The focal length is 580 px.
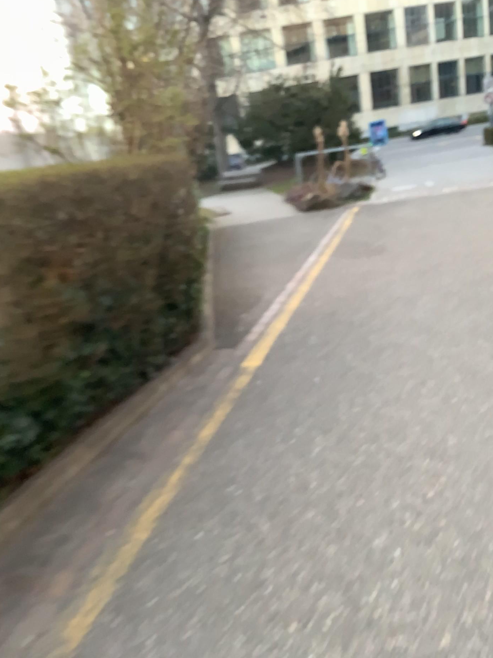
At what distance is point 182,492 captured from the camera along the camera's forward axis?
2.64 m

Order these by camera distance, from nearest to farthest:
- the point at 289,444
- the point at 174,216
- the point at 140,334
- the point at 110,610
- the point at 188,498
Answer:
the point at 110,610 → the point at 188,498 → the point at 289,444 → the point at 140,334 → the point at 174,216

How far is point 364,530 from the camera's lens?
2.17 meters

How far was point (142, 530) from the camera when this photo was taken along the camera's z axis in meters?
2.41

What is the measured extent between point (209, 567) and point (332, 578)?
1.48 feet

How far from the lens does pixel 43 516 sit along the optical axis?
2618mm

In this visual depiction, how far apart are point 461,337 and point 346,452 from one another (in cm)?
160

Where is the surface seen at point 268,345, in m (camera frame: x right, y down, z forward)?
(0.17, 0.13, 4.46)

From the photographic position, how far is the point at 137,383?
3.78m

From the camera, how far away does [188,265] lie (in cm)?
444

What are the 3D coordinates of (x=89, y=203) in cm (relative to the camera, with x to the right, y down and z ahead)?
(-83, -66, 303)

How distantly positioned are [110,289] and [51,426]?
871mm

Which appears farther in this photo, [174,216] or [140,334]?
[174,216]

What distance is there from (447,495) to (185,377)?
2206 millimetres

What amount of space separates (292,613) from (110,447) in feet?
5.36

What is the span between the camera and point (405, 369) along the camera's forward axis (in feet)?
11.8

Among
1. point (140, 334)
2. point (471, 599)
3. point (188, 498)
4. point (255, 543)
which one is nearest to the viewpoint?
point (471, 599)

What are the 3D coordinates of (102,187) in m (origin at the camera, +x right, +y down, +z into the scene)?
(-0.79, -0.77, 3.14)

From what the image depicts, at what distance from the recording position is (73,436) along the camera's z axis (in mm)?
3149

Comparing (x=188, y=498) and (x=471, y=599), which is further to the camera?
(x=188, y=498)

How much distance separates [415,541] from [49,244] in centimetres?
204

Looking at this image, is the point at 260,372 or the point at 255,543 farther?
the point at 260,372

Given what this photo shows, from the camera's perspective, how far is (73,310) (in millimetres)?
3098
